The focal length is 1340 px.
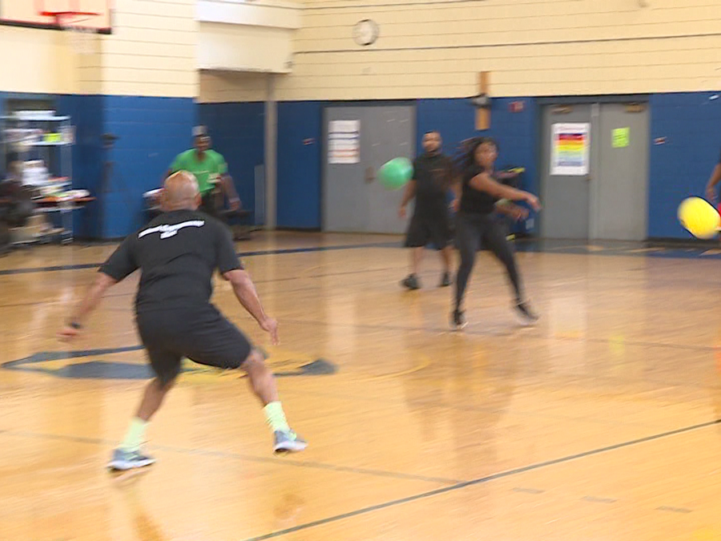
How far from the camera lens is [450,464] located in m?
6.92

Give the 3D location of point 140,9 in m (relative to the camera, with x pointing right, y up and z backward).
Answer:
(-3.84, 4.56, -23.41)

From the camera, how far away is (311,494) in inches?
247

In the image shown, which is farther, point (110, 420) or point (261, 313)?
point (110, 420)

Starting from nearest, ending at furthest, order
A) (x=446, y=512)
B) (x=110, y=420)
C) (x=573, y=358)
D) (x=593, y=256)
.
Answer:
(x=446, y=512), (x=110, y=420), (x=573, y=358), (x=593, y=256)

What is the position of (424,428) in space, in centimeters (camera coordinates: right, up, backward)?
(38, -93, -786)

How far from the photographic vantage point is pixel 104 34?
22.8 metres

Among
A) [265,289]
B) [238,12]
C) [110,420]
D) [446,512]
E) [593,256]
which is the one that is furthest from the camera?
[238,12]

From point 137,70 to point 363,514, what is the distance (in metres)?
18.7

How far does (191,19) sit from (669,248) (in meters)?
9.48

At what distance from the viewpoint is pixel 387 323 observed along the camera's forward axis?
12.8 meters

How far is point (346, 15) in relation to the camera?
26624 millimetres

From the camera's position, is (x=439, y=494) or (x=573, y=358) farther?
(x=573, y=358)

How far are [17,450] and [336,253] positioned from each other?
1448cm

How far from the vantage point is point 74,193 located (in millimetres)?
22402

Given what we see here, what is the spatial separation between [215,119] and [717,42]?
35.5 feet

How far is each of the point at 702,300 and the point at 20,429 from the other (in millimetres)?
9003

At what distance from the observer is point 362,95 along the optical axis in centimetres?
2668

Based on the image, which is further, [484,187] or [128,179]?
[128,179]

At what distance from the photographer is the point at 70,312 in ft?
44.6

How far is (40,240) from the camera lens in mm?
22117

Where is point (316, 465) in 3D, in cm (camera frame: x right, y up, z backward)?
(-23, -100, -689)

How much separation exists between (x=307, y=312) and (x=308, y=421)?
18.3ft
